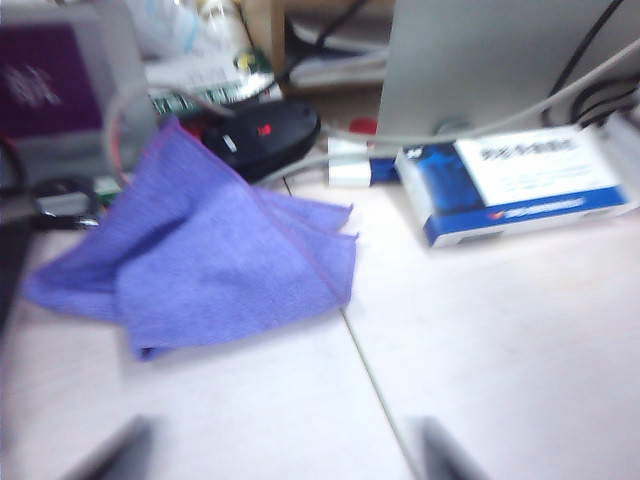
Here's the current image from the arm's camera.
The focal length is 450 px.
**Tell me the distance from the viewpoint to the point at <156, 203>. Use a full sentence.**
The estimated depth of the point at <156, 203> from the camera is 0.314 meters.

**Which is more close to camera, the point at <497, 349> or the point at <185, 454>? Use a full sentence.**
Out of the point at <497, 349> and the point at <185, 454>, closest to the camera is the point at <185, 454>.

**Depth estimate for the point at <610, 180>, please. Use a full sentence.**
Measured from the camera, the point at <610, 180> is 0.411 meters away.

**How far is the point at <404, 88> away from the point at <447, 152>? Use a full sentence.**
A straight line from the point at <404, 88> to the point at <447, 152> would be 0.071 meters long.

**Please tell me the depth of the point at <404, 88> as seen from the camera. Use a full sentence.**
In this image, the depth of the point at <404, 88> is roughly 0.415 meters.

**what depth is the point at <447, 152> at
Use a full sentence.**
In this image, the depth of the point at <447, 152> is roughly 0.408 meters.

